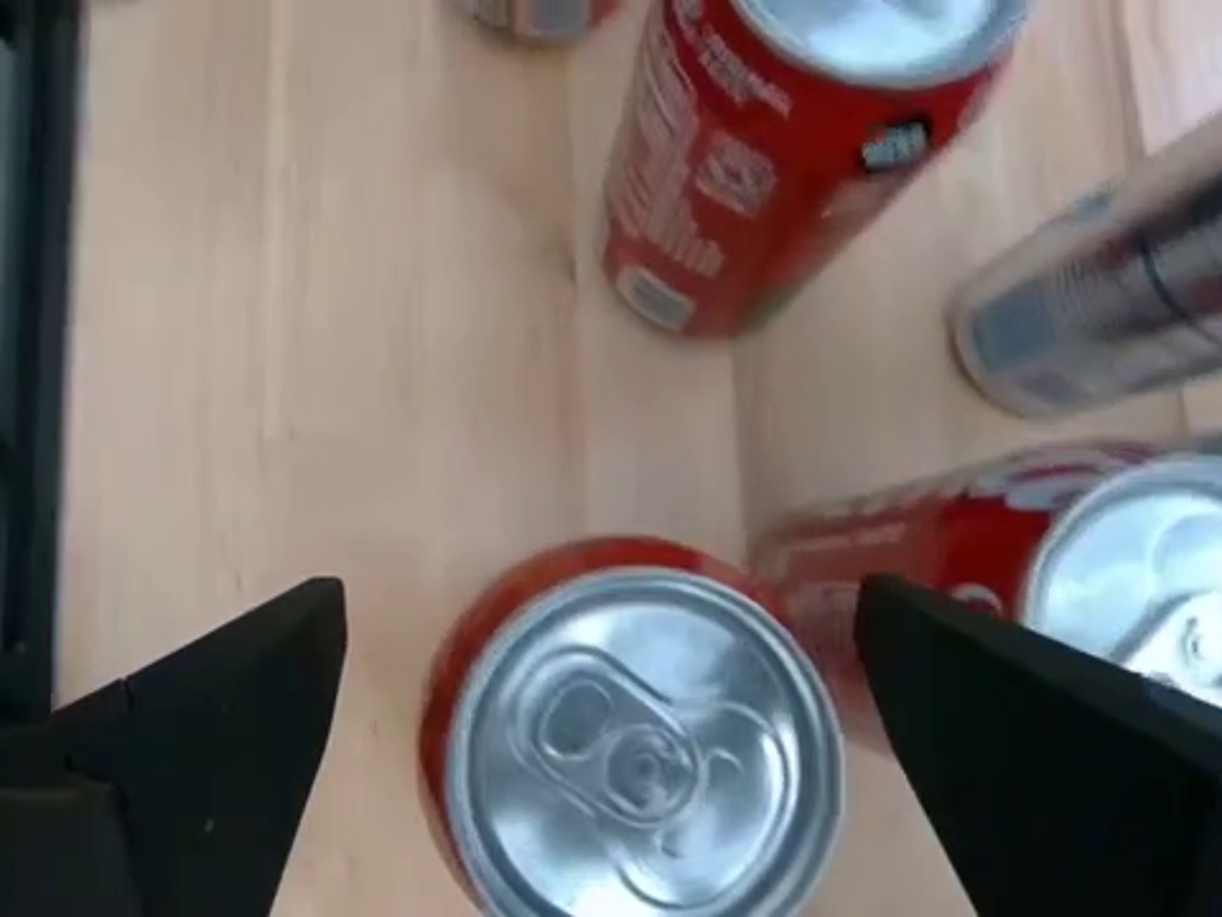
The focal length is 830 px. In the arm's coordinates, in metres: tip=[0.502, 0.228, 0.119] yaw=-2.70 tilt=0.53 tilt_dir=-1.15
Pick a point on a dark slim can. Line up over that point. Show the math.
Dark slim can: pixel (1164, 255)
Going straight down, the gripper lands at: (608, 603)
Offset right in the picture ≈ 0.123 m
Offset up in the picture ≈ 0.071 m
Picture right, in the arm's axes = (cos(yaw), sin(yaw)) = (cos(-2.70), sin(-2.70)) = (-0.904, -0.427)
Picture up, in the arm's axes = (-sin(yaw), cos(yaw)) = (0.427, -0.904)
Move = offset right * picture right + offset up * picture up = 0.123 * (-0.904, -0.427) + 0.071 * (0.427, -0.904) = (-0.081, -0.117) m
Target = tip + move = (0.502, 0.228) + (-0.081, -0.117) = (0.421, 0.111) m
Length of the move = sqrt((-0.081)^2 + (-0.117)^2) = 0.142 m
Lined up to begin with (within 0.02 m)? 0.142 >= 0.02, so no
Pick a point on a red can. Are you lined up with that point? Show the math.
Red can: pixel (1139, 587)
Going straight down, the gripper lands at: (608, 603)
Offset right in the picture ≈ 0.076 m
Offset up in the picture ≈ 0.002 m
Picture right, in the arm's axes = (cos(yaw), sin(yaw)) = (cos(-2.70), sin(-2.70)) = (-0.904, -0.427)
Picture up, in the arm's axes = (-sin(yaw), cos(yaw)) = (0.427, -0.904)
Move = offset right * picture right + offset up * picture up = 0.076 * (-0.904, -0.427) + 0.002 * (0.427, -0.904) = (-0.068, -0.034) m
Target = tip + move = (0.502, 0.228) + (-0.068, -0.034) = (0.434, 0.194) m
Length of the move = sqrt((-0.068)^2 + (-0.034)^2) = 0.076 m
Lined up (within 0.02 m)? 0.076 >= 0.02, so no
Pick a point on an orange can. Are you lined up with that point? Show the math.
Orange can: pixel (630, 727)
Going straight down, the gripper lands at: (608, 603)
Offset right in the picture ≈ 0.003 m
Offset up in the picture ≈ -0.017 m
Picture right, in the arm's axes = (cos(yaw), sin(yaw)) = (cos(-2.70), sin(-2.70)) = (-0.904, -0.427)
Picture up, in the arm's axes = (-sin(yaw), cos(yaw)) = (0.427, -0.904)
Move = offset right * picture right + offset up * picture up = 0.003 * (-0.904, -0.427) + (-0.017) * (0.427, -0.904) = (-0.010, 0.014) m
Target = tip + move = (0.502, 0.228) + (-0.010, 0.014) = (0.492, 0.242) m
Length of the move = sqrt((-0.010)^2 + 0.014^2) = 0.017 m
Lined up (within 0.02 m)? 0.017 < 0.02, so yes
